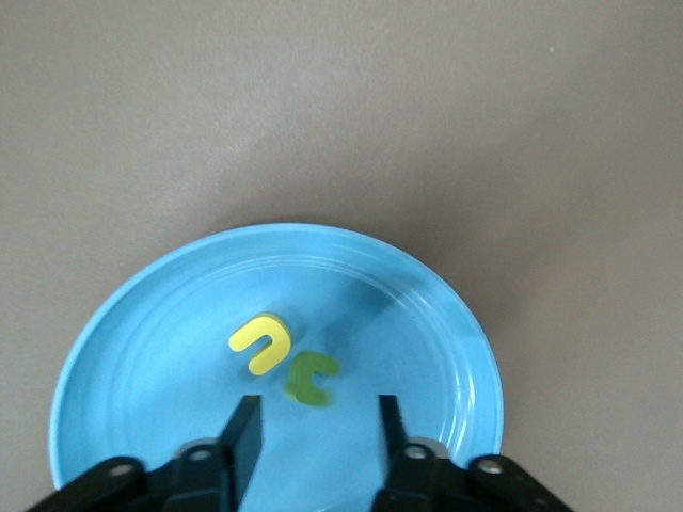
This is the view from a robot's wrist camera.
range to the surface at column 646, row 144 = 20.6 cm
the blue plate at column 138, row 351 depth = 17.9 cm
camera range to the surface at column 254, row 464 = 14.7 cm
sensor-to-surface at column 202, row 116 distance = 17.6 cm
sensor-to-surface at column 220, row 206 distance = 18.4 cm
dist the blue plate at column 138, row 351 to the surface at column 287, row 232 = 8.5 cm
